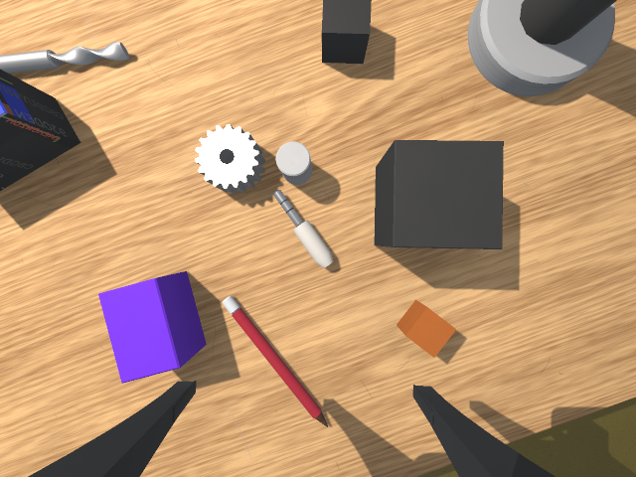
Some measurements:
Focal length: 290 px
which one closer to camera, the block at <152, 325> or the pen at <274, 359>?
(A) the block
(B) the pen
(A) the block
Quick one: depth of the plug at <306, 234>?
(A) 9.1 cm
(B) 43.5 cm
(C) 19.9 cm
(C) 19.9 cm
Pixel <0, 446> or the cylinder at <294, 162>: which one is nearer the camera?
(A) the cylinder at <294, 162>
(B) pixel <0, 446>
(A) the cylinder at <294, 162>
Are the camera and pixel <321, 175> separated by more than 8.9 cm?
(A) No
(B) Yes
(B) Yes
Estimate the camera's range to the cube at <425, 328>.
(A) 5.2 cm
(B) 12.2 cm
(C) 8.0 cm
(D) 18.7 cm
(D) 18.7 cm
Quick one: depth of the gear at <223, 153>?
(A) 19.7 cm
(B) 10.3 cm
(C) 37.4 cm
(D) 5.4 cm
(A) 19.7 cm
